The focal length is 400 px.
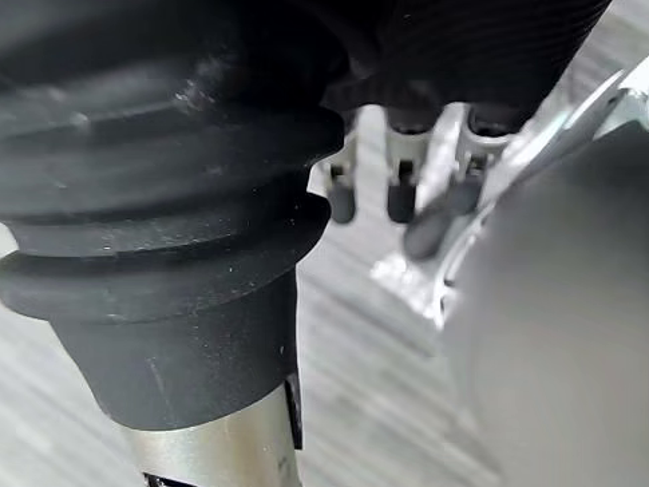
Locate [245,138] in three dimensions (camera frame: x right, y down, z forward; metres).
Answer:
(-0.009, -0.012, 0.049)

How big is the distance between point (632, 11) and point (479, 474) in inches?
28.42

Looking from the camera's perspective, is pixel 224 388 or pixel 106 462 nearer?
pixel 224 388

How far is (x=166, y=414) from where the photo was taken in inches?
2.47

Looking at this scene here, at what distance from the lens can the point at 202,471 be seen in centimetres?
6.6

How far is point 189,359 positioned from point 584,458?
0.10 m

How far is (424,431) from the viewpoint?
0.64 m

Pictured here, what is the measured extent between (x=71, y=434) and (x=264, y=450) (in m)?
0.91

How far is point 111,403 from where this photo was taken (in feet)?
0.21

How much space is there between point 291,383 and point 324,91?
0.05 m

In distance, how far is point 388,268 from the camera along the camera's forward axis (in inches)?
24.09

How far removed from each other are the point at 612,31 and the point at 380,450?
0.72m

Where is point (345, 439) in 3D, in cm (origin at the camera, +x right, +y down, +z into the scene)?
(3.5, 33.1, 66.4)

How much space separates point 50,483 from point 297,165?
1.05m

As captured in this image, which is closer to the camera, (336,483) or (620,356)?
(620,356)

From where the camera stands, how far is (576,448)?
0.336 ft

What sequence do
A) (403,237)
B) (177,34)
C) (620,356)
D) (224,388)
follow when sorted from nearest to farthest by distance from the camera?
(177,34) < (224,388) < (620,356) < (403,237)

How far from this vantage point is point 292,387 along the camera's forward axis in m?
0.07

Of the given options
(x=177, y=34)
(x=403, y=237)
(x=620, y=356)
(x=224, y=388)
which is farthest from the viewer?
(x=403, y=237)

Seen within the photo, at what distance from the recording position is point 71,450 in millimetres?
785

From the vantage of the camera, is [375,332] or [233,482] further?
[375,332]

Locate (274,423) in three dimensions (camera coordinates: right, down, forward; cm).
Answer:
(-0.9, 3.2, 7.0)

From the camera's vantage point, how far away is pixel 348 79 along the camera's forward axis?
7.0cm
